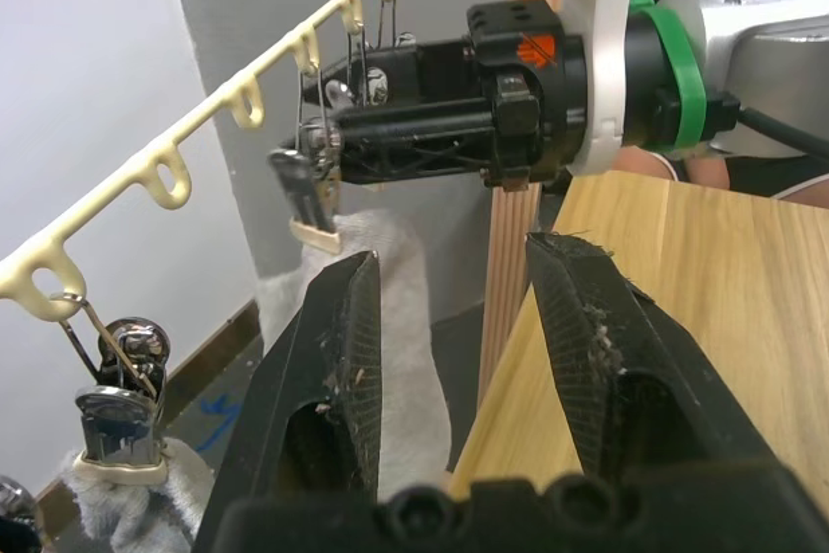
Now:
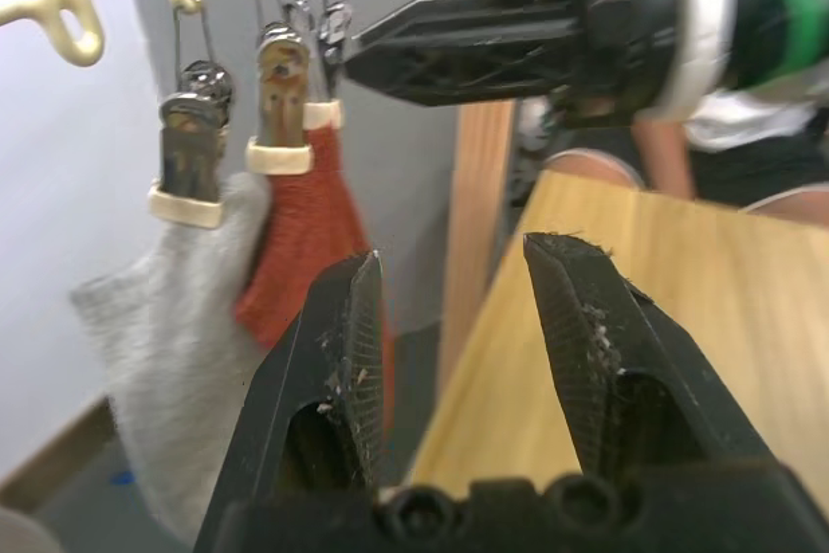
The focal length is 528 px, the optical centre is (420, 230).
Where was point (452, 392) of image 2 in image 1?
[501, 372]
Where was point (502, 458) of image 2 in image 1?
[548, 430]
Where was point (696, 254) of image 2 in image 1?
[730, 241]
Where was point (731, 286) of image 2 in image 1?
[764, 271]
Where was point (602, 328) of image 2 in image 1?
on the gripper
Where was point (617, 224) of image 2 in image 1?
[651, 214]
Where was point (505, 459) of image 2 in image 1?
[551, 431]
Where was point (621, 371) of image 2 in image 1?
on the gripper
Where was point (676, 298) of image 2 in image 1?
[708, 284]
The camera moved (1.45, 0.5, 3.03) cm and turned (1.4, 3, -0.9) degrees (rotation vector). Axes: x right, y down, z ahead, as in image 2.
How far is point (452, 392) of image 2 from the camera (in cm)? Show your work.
In image 1: (501, 372)
Lens distortion: small
Without the rotation = (501, 372) rotated by (-1.4, -3, 0.9) degrees = (471, 386)
Parallax in x = 471 - 452 = 19 px
Pixels from centre = 471 - 420 = 51 px
Depth = (focal length * move right - pixels from centre * move ahead) / parallax = (528 * 1.45 - 51 * 3.03) / 19 = (765.6 - 154.53) / 19 = 611.07 / 19 = 32.2 cm
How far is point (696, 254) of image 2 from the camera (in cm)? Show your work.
In image 1: (730, 241)
Lens distortion: small
Without the rotation = (730, 241) rotated by (-1.4, -3, 0.9) degrees = (694, 258)
Parallax in y = 258 - 254 = 4 px, too small to triangulate
Depth by eye ≈ 45.0 cm
